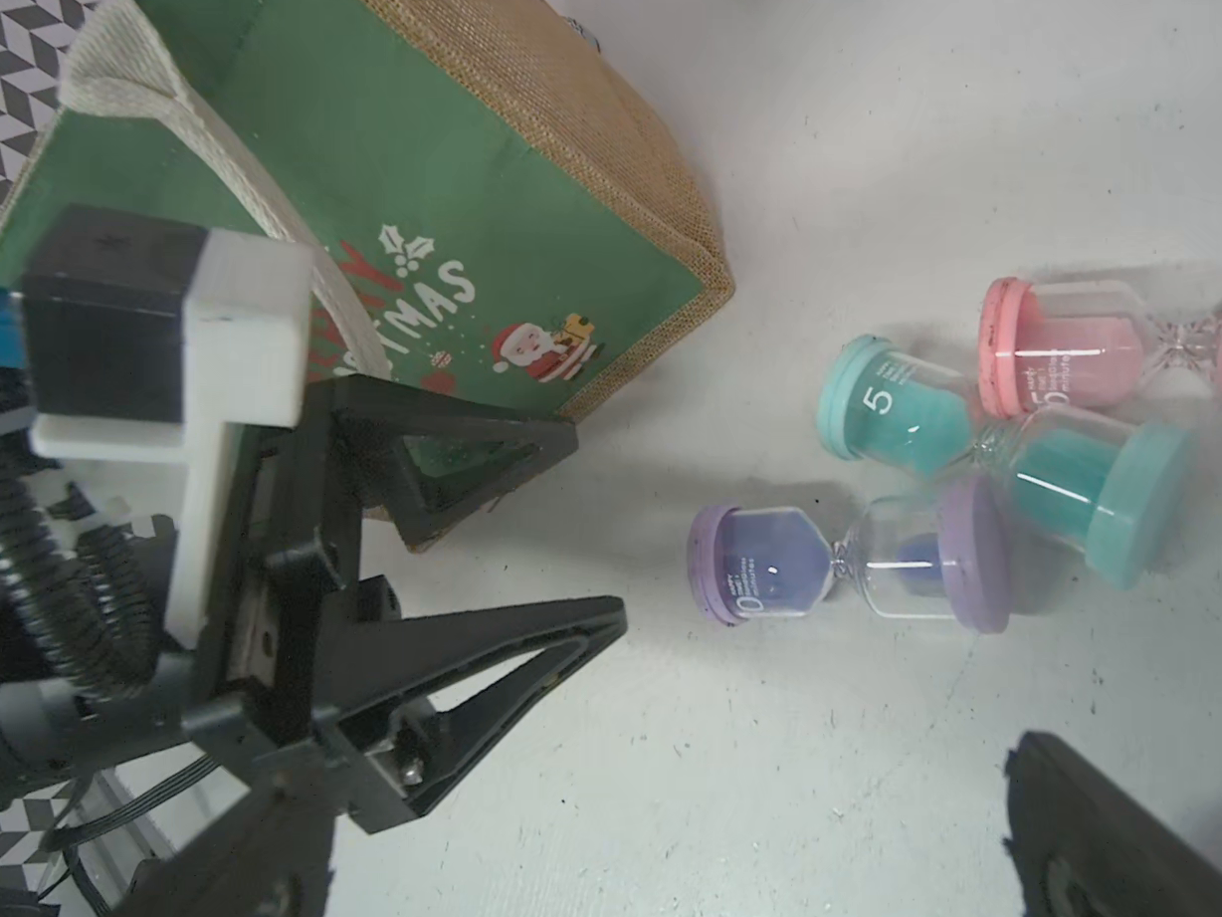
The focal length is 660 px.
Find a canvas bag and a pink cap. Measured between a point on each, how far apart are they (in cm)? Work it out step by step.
Canvas bag: at (323, 81), depth: about 22.0 cm
Pink cap: at (1007, 292), depth: about 21.4 cm
Gap across the image: about 23.3 cm
Depth gap = 22.0 - 21.4 = 0.6 cm
Distance = sqrt(gap across the image^2 + depth gap^2) = sqrt(23.3^2 + 0.6^2) = 23.3 cm
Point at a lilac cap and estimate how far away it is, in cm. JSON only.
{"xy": [973, 549], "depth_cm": 19.0}
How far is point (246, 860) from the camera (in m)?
0.075
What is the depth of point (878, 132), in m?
0.314
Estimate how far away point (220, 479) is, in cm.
15.2
